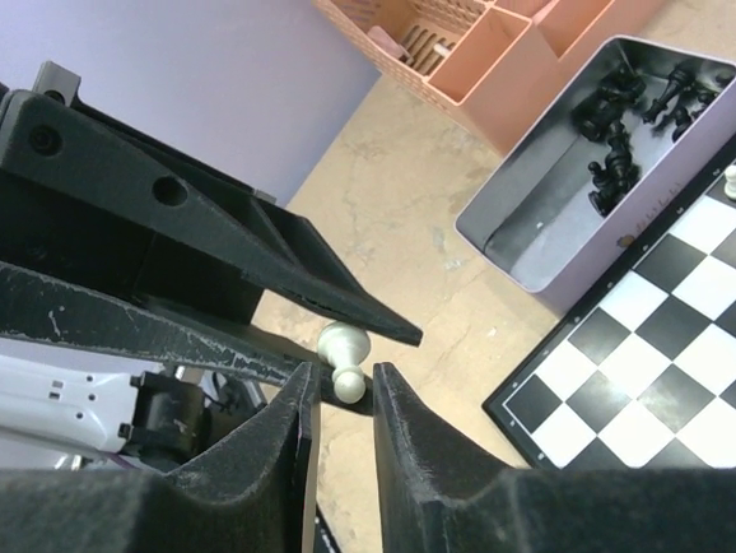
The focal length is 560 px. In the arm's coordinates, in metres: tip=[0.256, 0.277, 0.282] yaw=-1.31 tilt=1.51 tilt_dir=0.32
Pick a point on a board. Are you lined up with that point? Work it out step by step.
Board: pixel (707, 366)
Going straight down, the gripper lands at: (352, 374)
Offset right in the image ~ 0.049 m
Offset up in the image ~ 0.081 m
Image right, in the arm's axes = (cos(yaw), sin(yaw)) = (cos(-1.31), sin(-1.31)) = (0.258, -0.966)
Image up, in the arm's axes = (-sin(yaw), cos(yaw)) = (0.966, 0.258)
Move = offset right * image right + offset up * image up = 0.049 * (0.258, -0.966) + 0.081 * (0.966, 0.258) = (0.091, -0.026) m
Target = tip + move = (0.256, 0.277) + (0.091, -0.026) = (0.347, 0.251) m
Length of the move = sqrt(0.091**2 + (-0.026)**2) = 0.095 m
Lined up (within 0.02 m)? 0.095 >= 0.02, so no
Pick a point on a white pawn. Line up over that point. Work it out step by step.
White pawn: pixel (343, 340)
Going straight down, the gripper lands at: (352, 374)
Offset right in the image ~ -0.002 m
Offset up in the image ~ 0.010 m
Image right, in the arm's axes = (cos(yaw), sin(yaw)) = (cos(-1.31), sin(-1.31)) = (0.258, -0.966)
Image up, in the arm's axes = (-sin(yaw), cos(yaw)) = (0.966, 0.258)
Move = offset right * image right + offset up * image up = -0.002 * (0.258, -0.966) + 0.010 * (0.966, 0.258) = (0.009, 0.005) m
Target = tip + move = (0.256, 0.277) + (0.009, 0.005) = (0.265, 0.282) m
Length of the move = sqrt(0.009**2 + 0.005**2) = 0.010 m
Lined up before moving (within 0.02 m)? 0.010 < 0.02, so yes
